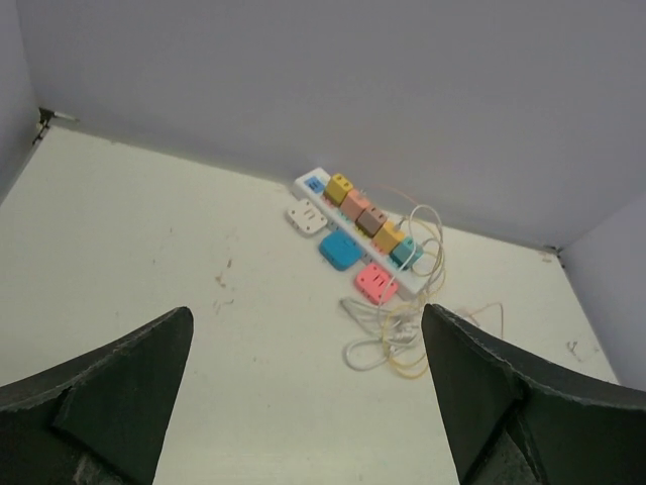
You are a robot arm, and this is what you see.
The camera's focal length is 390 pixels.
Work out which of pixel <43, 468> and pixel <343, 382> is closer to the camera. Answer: Pixel <43, 468>.
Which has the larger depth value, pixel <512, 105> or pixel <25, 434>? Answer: Pixel <512, 105>.
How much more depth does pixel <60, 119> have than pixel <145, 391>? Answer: 53.8 cm.
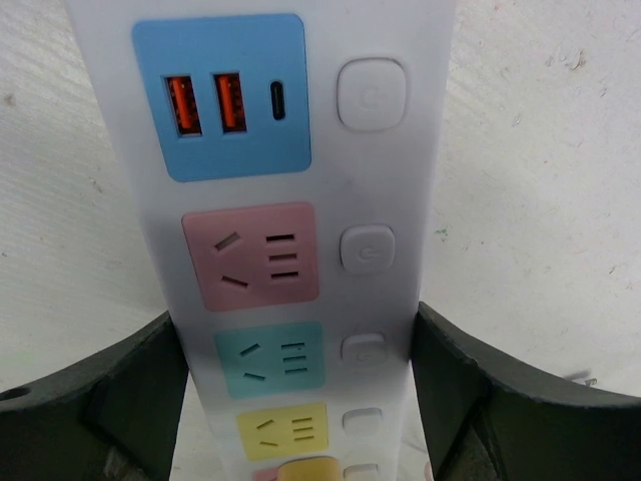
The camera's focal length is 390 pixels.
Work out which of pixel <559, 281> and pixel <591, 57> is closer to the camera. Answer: Pixel <591, 57>.
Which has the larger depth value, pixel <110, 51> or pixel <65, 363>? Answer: Pixel <65, 363>.
